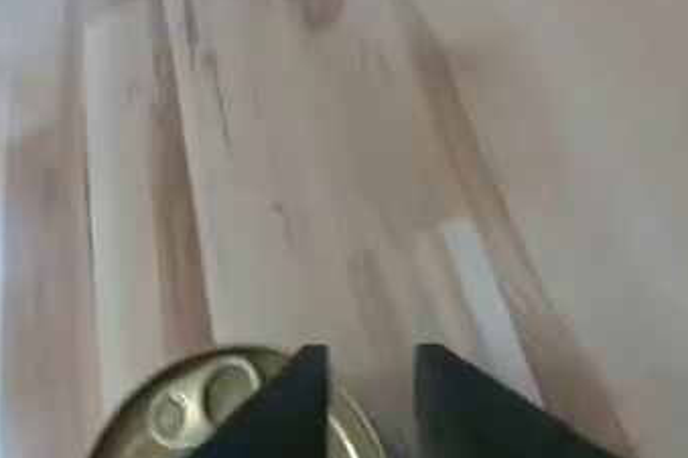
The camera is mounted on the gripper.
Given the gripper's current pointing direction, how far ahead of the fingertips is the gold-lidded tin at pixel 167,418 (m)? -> Approximately 0.046 m.
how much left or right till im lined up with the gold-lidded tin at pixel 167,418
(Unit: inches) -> About 1.9 in to the left, I think.
